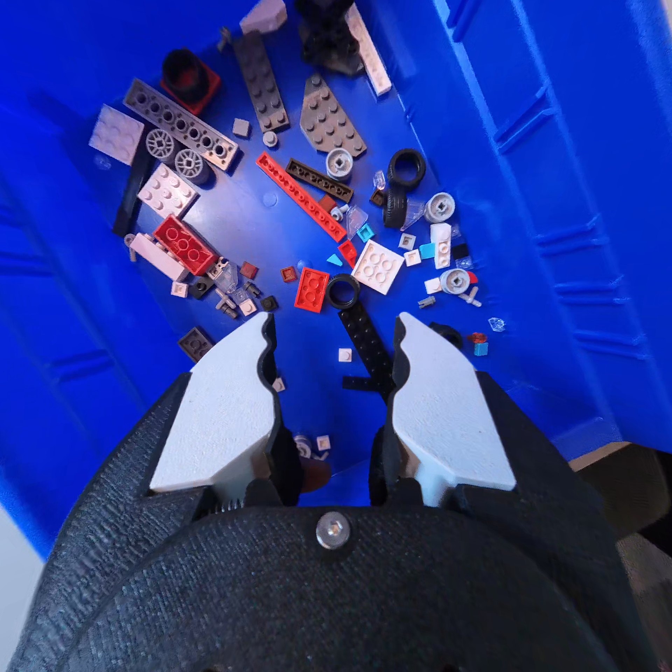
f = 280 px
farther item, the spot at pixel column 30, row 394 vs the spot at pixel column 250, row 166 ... spot at pixel column 250, row 166
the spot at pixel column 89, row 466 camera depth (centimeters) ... 10
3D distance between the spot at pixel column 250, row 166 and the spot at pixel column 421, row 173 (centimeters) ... 10
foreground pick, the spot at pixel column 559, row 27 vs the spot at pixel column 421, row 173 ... spot at pixel column 559, row 27
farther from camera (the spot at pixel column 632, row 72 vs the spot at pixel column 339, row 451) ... spot at pixel column 339, row 451
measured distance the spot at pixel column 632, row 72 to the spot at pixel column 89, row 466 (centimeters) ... 20
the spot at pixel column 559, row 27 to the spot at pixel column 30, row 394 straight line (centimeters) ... 20
